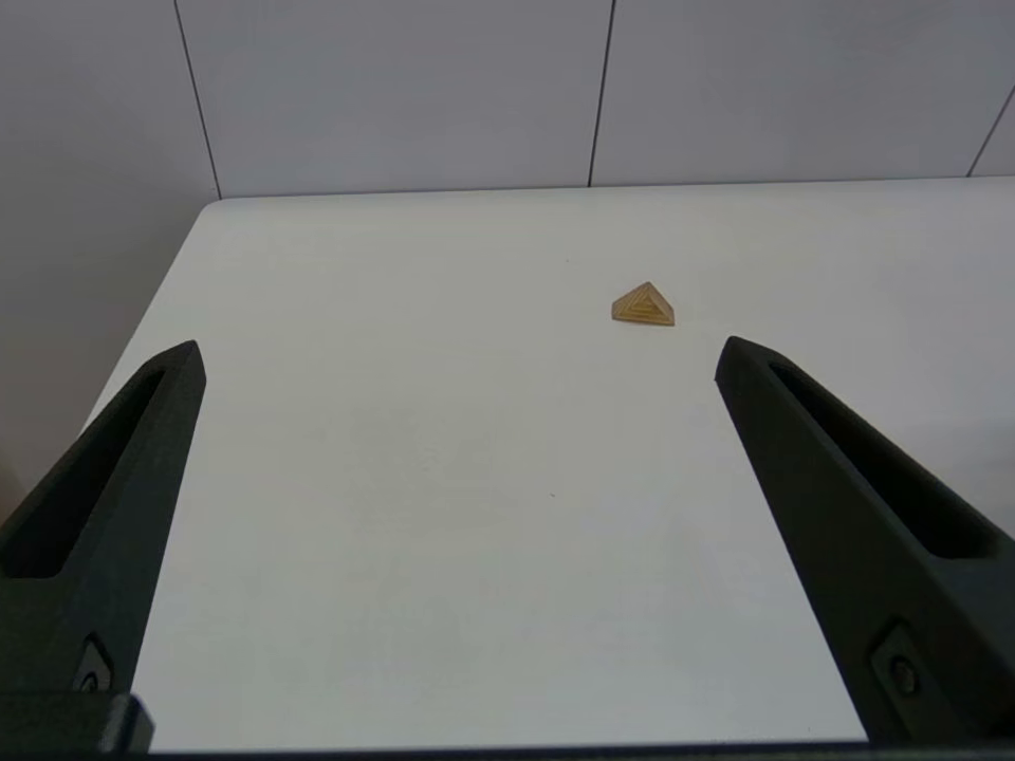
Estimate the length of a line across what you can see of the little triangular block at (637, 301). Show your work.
Real span ≈ 4.0 cm
Edges: (617, 299), (669, 304)
Span in the image = √((669 − 617)² + (304 − 299)²) = 52 px
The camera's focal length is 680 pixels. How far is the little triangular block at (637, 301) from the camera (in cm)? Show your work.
Depth = focal length × real span ÷ span in the image = 680 × 4.0 ÷ 52 = 52.3 cm
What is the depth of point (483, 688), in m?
0.32
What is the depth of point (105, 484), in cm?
8.5
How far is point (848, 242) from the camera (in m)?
0.63
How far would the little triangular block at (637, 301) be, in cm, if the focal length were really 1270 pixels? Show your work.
Depth = focal length × real span ÷ span in the image = 1270 × 4.0 ÷ 52 = 97.7 cm
